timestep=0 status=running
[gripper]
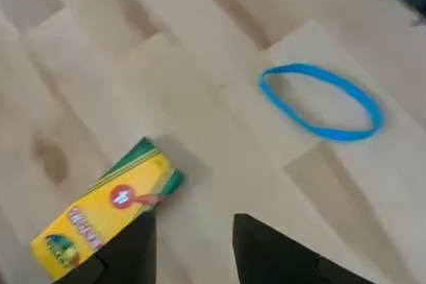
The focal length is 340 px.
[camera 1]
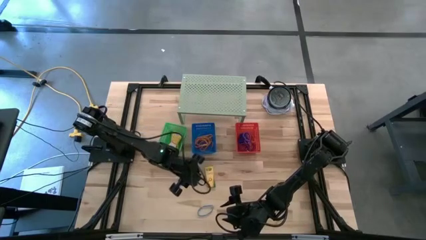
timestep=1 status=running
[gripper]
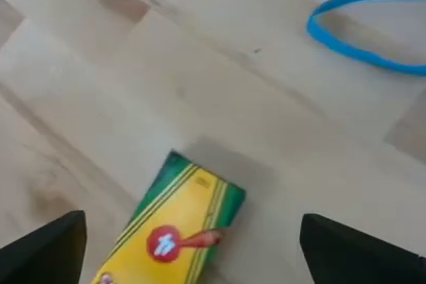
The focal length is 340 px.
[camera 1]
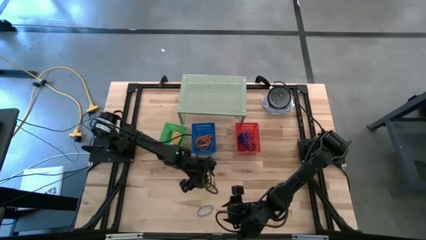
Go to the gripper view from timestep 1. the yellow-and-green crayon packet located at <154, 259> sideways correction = 14 mm to the left.
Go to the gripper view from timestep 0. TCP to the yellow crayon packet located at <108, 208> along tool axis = 84 mm.
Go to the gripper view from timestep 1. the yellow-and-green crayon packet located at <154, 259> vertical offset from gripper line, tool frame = 23 mm down.
